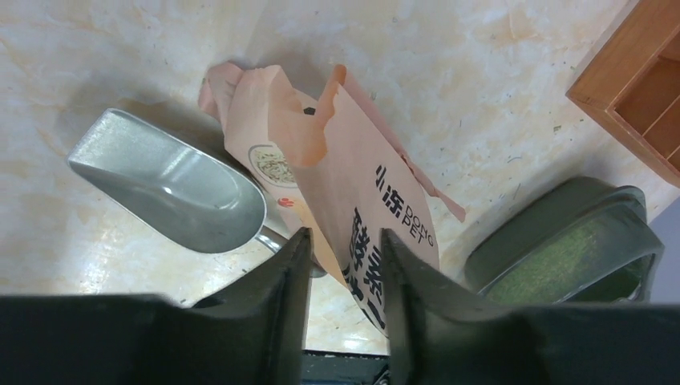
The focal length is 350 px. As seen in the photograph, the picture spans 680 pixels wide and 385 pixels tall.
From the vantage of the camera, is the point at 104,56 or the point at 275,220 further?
the point at 275,220

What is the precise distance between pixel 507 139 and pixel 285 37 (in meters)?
0.267

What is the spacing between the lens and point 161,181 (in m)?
0.282

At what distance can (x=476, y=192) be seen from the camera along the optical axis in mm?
418

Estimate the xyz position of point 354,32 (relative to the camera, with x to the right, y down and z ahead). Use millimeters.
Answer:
(7, -124, 268)

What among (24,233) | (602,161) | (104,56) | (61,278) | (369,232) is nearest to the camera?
(369,232)

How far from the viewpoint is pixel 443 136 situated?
0.354 meters

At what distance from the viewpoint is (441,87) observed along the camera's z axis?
1.052 ft

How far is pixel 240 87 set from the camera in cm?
23.8

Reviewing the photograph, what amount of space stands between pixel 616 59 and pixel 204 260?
1.497ft

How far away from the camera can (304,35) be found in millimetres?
257

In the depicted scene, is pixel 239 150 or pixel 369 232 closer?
pixel 369 232

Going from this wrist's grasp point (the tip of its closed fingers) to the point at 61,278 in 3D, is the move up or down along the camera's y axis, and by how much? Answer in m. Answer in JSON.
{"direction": "down", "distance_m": 0.057}

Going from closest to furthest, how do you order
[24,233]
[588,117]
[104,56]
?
[104,56] → [24,233] → [588,117]

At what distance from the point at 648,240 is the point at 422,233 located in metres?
0.351

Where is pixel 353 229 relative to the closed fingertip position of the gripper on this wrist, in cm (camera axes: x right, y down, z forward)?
(0.3, -0.3, 0.1)

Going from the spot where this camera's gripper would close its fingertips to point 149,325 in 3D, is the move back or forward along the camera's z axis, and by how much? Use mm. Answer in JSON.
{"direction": "back", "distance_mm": 117}

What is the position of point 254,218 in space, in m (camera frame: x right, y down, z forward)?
(-0.077, 0.022, 0.293)

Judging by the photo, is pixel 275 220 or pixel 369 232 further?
pixel 275 220

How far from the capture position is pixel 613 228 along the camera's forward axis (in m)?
0.393

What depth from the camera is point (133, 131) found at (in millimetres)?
246

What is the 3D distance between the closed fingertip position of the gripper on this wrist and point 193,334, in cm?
11.9

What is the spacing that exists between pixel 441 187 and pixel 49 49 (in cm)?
35.3

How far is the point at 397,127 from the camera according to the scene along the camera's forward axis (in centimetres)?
32.9

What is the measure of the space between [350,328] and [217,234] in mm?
269

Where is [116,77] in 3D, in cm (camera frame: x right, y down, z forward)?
(-15.6, -7.8, 23.3)

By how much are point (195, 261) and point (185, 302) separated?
0.058 metres
